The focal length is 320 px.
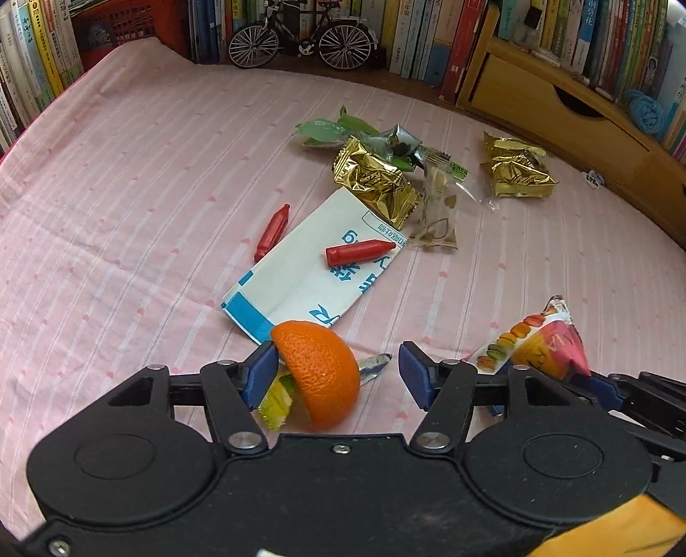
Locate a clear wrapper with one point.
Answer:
[437,210]

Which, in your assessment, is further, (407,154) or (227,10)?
(227,10)

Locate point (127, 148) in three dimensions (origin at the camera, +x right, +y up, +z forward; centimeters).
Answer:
(-20.9, 11.9, 24.6)

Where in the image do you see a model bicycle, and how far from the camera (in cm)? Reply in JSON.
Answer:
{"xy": [300, 39], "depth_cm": 30.5}

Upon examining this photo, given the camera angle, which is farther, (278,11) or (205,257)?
(278,11)

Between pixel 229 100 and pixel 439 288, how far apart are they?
0.895 feet

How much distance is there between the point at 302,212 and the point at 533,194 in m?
0.204

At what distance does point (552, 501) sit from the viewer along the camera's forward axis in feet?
0.117

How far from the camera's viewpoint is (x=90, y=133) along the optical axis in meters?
0.258

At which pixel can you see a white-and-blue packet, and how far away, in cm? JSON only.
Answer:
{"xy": [300, 274], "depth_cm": 19.7}

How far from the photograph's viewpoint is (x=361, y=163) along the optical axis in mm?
215

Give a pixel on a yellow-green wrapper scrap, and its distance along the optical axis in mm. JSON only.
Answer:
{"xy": [275, 400], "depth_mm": 140}

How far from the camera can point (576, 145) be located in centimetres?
27.4

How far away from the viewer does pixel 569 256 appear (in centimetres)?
22.5

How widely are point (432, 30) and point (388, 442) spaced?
379mm

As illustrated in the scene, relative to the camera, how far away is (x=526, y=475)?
0.044 metres

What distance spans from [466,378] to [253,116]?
0.283m

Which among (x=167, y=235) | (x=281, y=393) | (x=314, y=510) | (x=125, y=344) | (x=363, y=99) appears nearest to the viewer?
(x=314, y=510)

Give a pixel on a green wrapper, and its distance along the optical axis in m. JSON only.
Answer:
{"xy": [329, 128], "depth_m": 0.242}

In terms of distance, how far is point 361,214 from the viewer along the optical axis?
21.6cm

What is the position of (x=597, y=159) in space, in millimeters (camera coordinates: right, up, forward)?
(303, 132, 272)

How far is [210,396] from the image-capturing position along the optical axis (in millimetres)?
76
